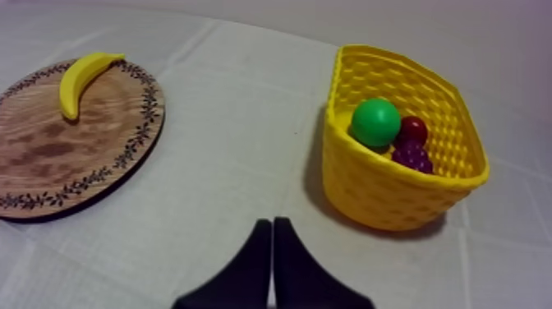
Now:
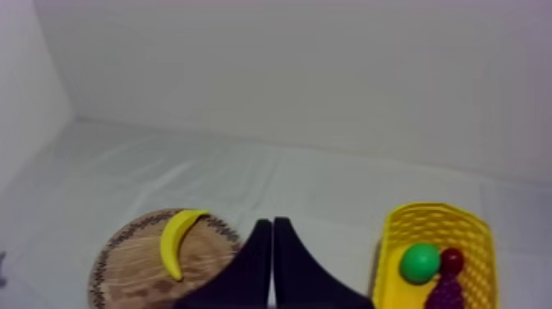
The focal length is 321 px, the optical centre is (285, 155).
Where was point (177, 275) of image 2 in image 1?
[72, 114]
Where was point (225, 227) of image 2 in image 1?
[141, 72]
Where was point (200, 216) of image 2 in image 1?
[114, 62]
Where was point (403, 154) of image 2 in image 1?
[352, 41]
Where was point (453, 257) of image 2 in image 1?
[415, 126]
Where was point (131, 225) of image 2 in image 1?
[36, 74]
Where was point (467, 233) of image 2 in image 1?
[431, 101]
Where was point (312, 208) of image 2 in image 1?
[245, 68]
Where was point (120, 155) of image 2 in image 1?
[44, 24]
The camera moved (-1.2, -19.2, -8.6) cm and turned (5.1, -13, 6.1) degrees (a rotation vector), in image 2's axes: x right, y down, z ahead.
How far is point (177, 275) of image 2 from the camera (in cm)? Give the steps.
Same point in image 1: (72, 114)
Lens distortion: too large to triangulate
Depth ≈ 47.6 cm
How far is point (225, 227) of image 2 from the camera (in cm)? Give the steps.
Same point in image 1: (141, 72)
Lens distortion: too large to triangulate
Depth ≈ 56.0 cm
